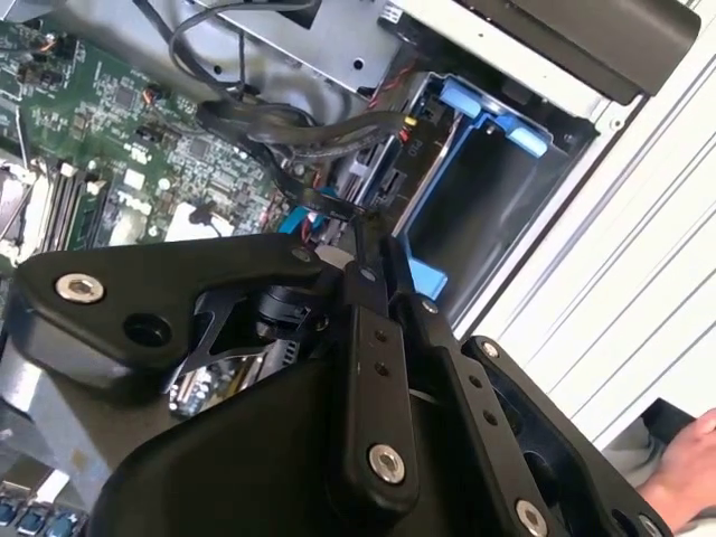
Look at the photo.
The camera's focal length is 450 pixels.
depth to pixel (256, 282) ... 98 millimetres
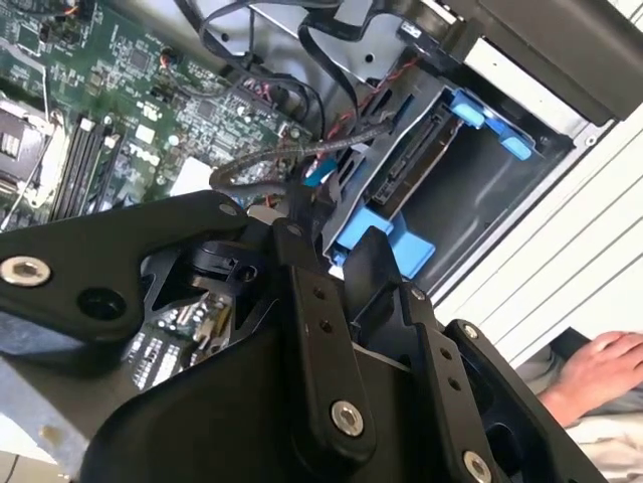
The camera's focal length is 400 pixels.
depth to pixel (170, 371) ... 422 millimetres
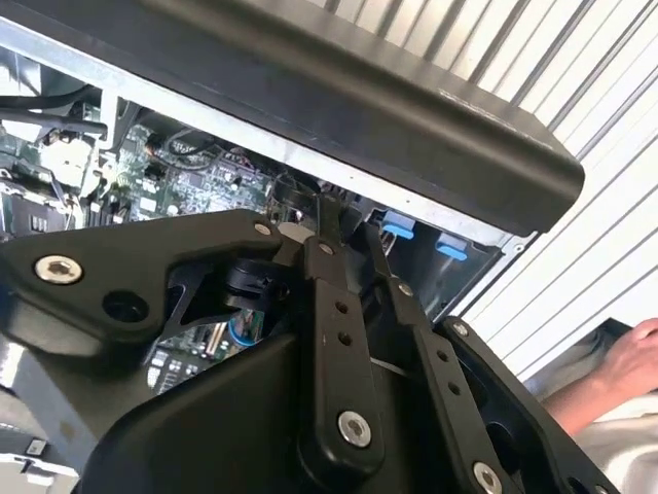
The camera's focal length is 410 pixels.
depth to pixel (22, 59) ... 222 millimetres
